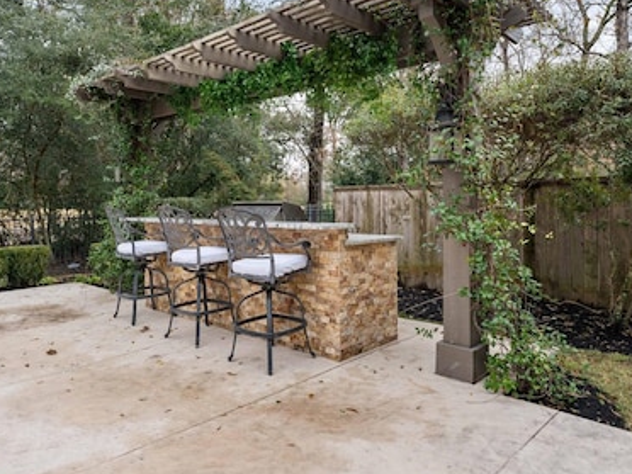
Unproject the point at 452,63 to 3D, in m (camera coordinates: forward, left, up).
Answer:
(2.99, -0.84, 1.07)

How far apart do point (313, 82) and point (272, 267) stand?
5.44 feet

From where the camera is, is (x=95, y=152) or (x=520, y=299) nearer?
(x=520, y=299)

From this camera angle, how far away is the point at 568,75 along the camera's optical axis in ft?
12.6

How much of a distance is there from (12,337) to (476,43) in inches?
166

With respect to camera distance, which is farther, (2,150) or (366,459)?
(2,150)

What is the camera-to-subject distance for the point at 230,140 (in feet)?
28.8

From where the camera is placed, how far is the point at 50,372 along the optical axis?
333 cm

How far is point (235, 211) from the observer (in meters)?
3.50

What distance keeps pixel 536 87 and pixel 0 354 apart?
4609 millimetres

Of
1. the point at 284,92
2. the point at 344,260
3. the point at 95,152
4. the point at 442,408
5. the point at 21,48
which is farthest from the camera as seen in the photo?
the point at 95,152

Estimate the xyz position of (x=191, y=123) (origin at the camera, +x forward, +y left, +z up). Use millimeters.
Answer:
(5339, 1373, 1256)

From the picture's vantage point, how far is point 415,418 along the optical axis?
2.67 meters

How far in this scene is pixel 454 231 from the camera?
301cm

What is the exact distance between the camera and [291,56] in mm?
4098

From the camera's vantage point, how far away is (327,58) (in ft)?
12.4

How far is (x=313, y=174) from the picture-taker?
34.2ft

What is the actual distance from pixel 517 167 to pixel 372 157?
10.7ft

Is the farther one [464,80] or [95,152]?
[95,152]

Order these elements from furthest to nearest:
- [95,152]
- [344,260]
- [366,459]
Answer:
[95,152] → [344,260] → [366,459]

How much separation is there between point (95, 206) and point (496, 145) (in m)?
6.53

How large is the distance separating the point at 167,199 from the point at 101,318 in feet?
8.10

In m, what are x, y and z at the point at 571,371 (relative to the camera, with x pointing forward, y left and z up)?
(3.37, -1.67, -0.87)
